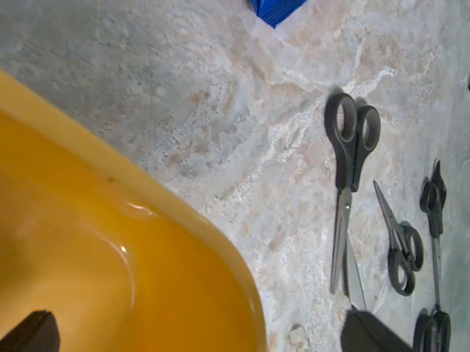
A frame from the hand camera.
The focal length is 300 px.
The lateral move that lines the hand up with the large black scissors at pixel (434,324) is 25.5 cm right.
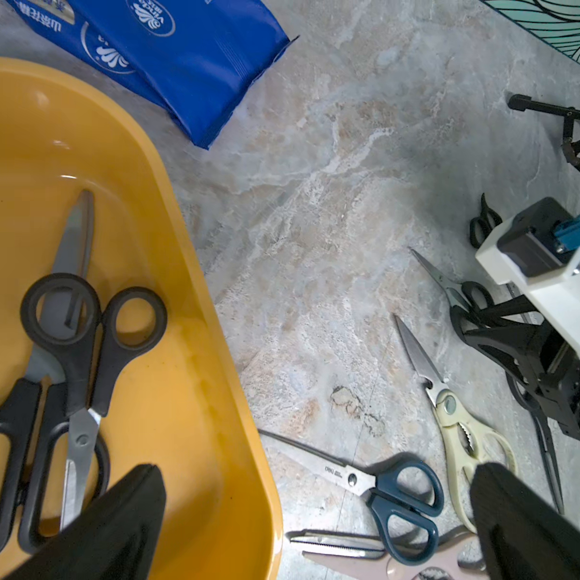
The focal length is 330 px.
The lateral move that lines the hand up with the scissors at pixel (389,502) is 5.5 cm right.
